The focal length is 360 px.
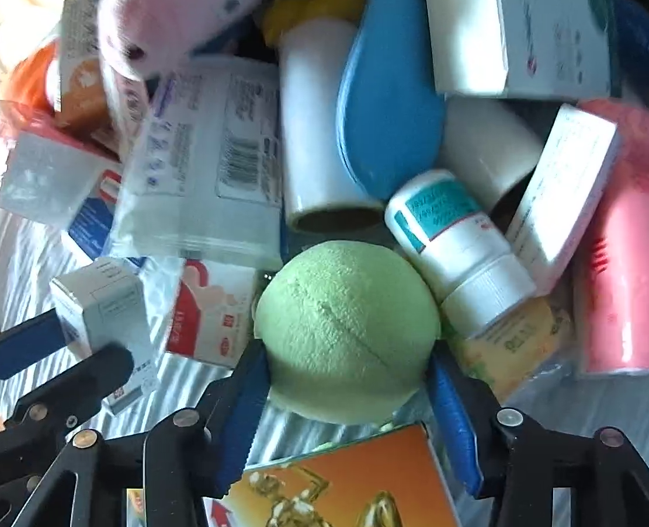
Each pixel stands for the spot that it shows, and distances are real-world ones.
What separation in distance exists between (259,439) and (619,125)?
0.682 ft

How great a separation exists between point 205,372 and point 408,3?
180mm

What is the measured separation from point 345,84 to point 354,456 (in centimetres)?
13.2

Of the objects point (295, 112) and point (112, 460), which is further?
point (295, 112)

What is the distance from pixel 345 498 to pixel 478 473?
0.073 m

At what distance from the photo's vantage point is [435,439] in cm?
13.2

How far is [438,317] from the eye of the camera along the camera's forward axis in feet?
0.395

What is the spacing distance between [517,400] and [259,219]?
5.20 inches

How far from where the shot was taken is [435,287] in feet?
0.390

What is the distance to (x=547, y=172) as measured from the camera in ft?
0.373

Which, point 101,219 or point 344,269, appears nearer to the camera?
point 344,269

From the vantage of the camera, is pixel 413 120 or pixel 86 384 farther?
pixel 413 120

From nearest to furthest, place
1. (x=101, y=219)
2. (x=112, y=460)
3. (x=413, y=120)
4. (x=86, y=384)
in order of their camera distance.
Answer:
(x=112, y=460), (x=86, y=384), (x=413, y=120), (x=101, y=219)

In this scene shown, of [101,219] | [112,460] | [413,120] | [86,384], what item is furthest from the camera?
[101,219]

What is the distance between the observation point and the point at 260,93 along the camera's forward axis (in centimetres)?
16.2

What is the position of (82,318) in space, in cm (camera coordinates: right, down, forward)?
(-8.4, 1.9, 10.4)

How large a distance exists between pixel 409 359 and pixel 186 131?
12.6 centimetres

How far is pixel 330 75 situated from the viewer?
0.464 feet

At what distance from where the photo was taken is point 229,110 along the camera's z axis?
0.152 metres

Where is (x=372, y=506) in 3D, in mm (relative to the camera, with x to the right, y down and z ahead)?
(16, 91, 112)

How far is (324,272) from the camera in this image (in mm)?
112

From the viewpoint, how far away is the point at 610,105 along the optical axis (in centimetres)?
11.0

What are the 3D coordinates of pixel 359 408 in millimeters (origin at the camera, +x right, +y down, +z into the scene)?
(11, 46, 108)
